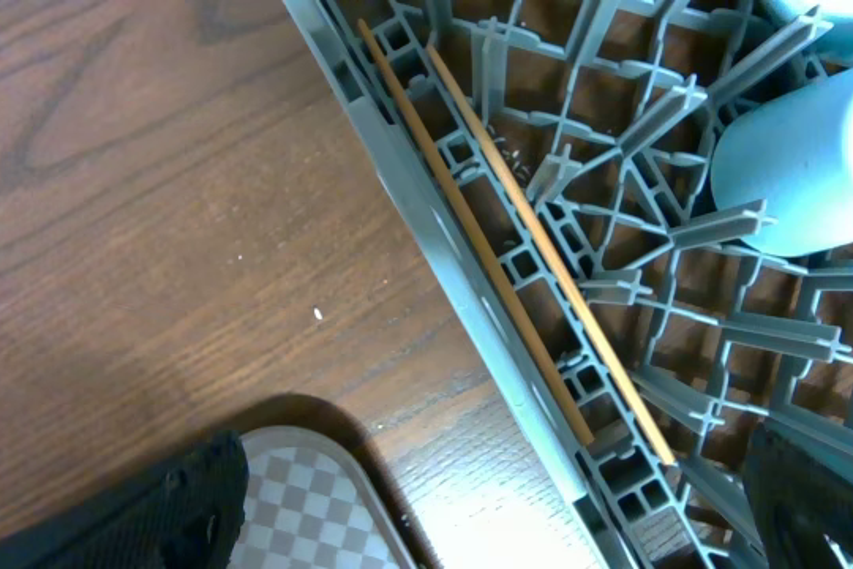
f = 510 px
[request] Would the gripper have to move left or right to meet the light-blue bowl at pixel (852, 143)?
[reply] right
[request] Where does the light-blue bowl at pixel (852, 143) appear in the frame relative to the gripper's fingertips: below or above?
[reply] above
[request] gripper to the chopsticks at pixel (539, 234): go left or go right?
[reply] right
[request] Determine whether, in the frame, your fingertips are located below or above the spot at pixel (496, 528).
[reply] above
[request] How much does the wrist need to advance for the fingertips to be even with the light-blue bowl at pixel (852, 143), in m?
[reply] about 0.103 meters
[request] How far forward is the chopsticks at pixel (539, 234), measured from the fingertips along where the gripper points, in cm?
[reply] about 16.9 centimeters
